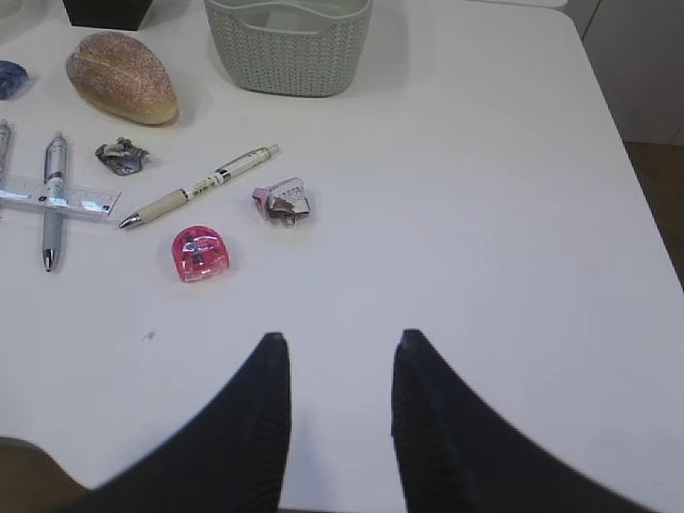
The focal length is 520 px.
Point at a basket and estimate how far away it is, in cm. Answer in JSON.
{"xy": [285, 47], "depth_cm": 46.7}
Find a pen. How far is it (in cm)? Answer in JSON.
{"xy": [174, 200], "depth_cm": 41.9}
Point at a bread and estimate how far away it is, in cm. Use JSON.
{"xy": [114, 72], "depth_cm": 44.3}
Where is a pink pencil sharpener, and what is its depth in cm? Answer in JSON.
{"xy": [200, 253], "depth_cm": 37.7}
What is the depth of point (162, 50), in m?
0.556
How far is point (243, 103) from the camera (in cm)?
51.2
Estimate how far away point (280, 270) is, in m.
0.393
